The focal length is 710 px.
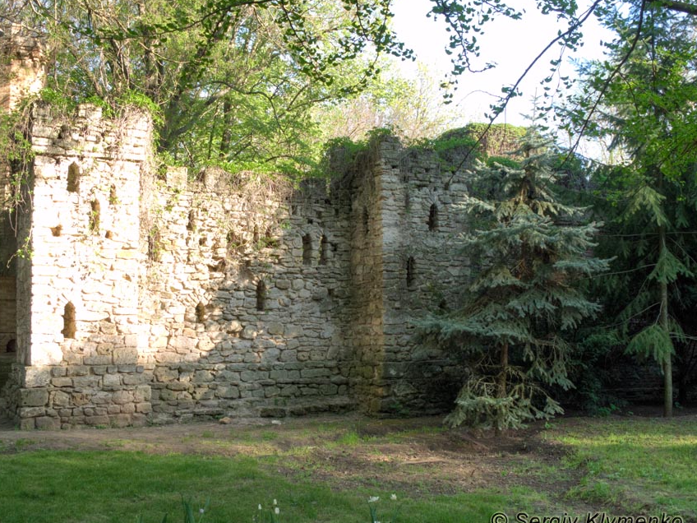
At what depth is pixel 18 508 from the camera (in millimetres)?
6432

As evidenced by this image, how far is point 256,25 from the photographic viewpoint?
14.9 meters

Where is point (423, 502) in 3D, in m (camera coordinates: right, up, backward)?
(0.73, -2.36, -6.94)

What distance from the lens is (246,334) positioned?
12.9 meters

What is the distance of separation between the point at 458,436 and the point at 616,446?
2.16m

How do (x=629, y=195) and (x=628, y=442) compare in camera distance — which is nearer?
(x=628, y=442)

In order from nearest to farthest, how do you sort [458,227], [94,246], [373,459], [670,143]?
[670,143] → [373,459] → [94,246] → [458,227]

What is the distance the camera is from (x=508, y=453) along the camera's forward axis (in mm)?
9609

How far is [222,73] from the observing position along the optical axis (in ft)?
54.4

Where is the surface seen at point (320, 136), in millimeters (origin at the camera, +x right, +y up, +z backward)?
(-926, 4060, -22964)

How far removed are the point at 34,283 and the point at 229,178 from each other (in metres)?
3.96

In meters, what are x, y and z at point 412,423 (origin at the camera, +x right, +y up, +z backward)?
(1.07, -2.73, -11.91)

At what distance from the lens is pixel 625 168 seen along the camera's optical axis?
8081 millimetres

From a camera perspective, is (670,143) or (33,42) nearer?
(670,143)

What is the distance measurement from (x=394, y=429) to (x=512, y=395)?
6.69 feet

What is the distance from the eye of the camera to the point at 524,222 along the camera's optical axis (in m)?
10.7

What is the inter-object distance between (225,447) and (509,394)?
431 centimetres

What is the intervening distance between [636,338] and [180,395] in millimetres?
7836

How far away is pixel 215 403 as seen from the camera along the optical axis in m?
12.5

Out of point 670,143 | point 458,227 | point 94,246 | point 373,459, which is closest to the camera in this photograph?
point 670,143

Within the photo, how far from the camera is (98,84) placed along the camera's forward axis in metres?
12.3

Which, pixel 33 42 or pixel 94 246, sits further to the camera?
pixel 33 42

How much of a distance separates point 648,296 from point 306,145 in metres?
9.73
